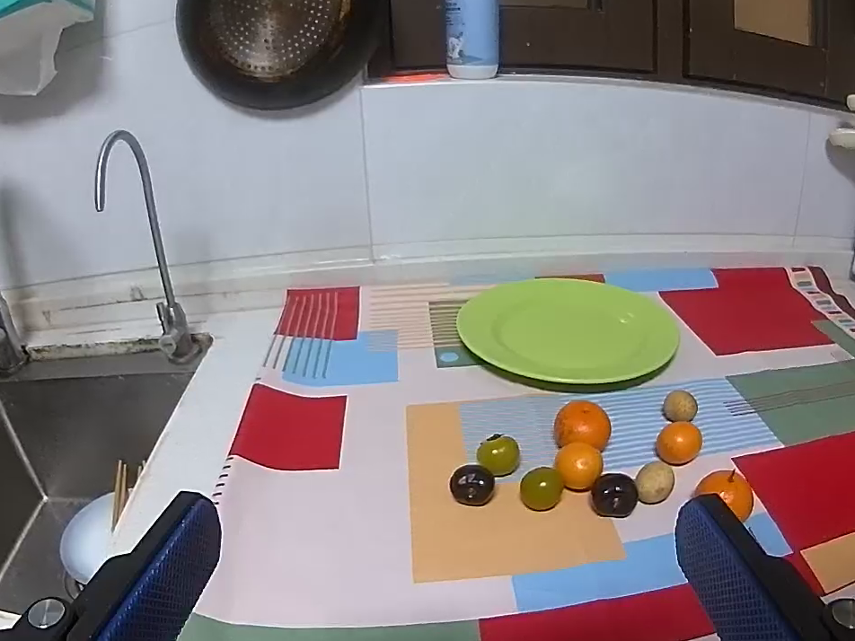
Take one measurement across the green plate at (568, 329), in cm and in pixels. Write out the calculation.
True span ≈ 21.8 cm
Edges: (457, 317), (677, 350)
Span in pixels = √((677 - 457)² + (350 - 317)²) = 222 px
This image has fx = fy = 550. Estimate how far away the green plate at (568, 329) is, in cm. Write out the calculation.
Distance = focal length · true span / span in pixels = 550 · 21.8 / 222 = 54.0 cm
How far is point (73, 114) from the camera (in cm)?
51.2
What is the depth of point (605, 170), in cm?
61.6
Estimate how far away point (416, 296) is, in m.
0.626
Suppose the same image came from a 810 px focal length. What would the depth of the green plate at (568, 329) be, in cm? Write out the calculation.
Distance = focal length · true span / span in pixels = 810 · 21.8 / 222 = 79.5 cm
